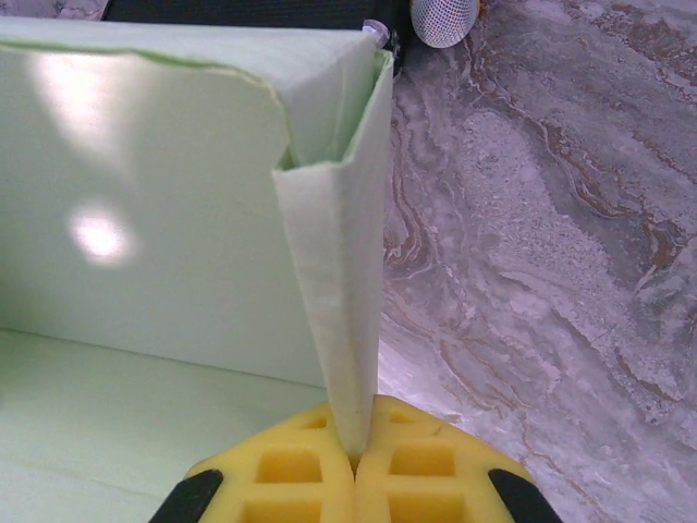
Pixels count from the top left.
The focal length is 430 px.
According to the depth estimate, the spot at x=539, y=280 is 27.9 cm from the camera.
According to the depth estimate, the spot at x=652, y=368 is 24.7 cm from the camera.
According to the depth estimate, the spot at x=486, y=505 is 5.5 cm from the camera.
